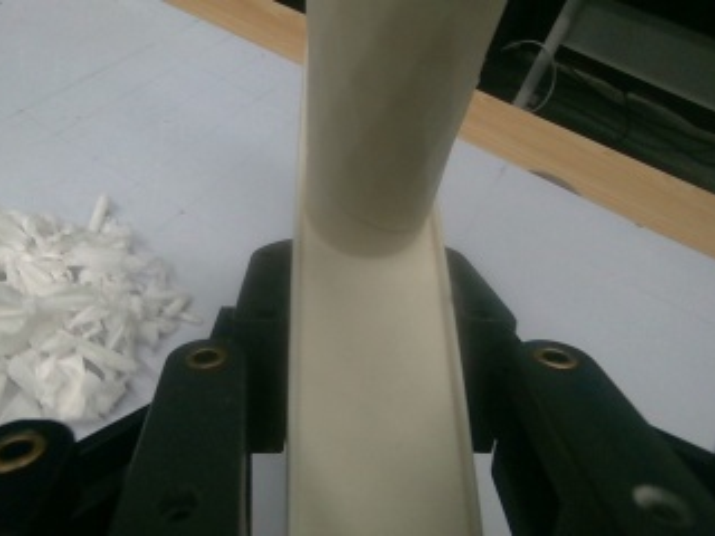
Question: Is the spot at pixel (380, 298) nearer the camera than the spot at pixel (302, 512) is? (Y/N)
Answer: N

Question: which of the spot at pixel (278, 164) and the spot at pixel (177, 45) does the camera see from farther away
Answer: the spot at pixel (177, 45)

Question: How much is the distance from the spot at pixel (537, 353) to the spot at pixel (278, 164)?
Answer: 21.3 centimetres

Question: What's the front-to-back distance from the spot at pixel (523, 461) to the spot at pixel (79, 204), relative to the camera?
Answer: 15.2 centimetres

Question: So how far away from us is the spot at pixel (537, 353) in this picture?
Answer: 7.5 centimetres

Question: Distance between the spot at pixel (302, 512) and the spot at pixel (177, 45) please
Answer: 33.2 centimetres

